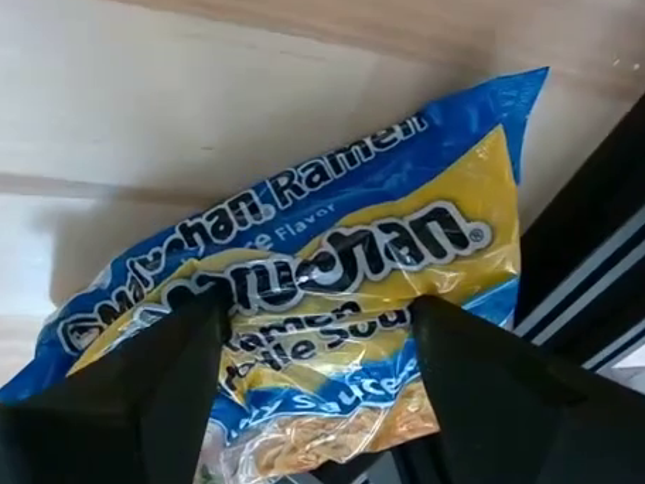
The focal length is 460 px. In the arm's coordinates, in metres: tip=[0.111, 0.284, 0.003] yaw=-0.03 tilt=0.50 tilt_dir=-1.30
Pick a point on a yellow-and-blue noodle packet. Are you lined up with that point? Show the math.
Yellow-and-blue noodle packet: at (311, 261)
Spot straight below the gripper: (315, 311)
Gap right in the image ≈ -0.001 m
Gap up in the image ≈ 0.014 m
Image right, in the arm's axes = (cos(yaw), sin(yaw)) = (cos(-0.03), sin(-0.03)) = (1.000, -0.030)
Image up, in the arm's axes = (-sin(yaw), cos(yaw)) = (0.030, 1.000)
Move = gap right × image right + gap up × image up = -0.001 × (1.000, -0.030) + 0.014 × (0.030, 1.000) = (-0.001, 0.014) m
Target = tip + move = (0.111, 0.284) + (-0.001, 0.014) = (0.110, 0.298) m
Length of the move = √((-0.001)² + 0.014²) = 0.014 m
Lined up (within 0.02 m)? 0.014 < 0.02, so yes
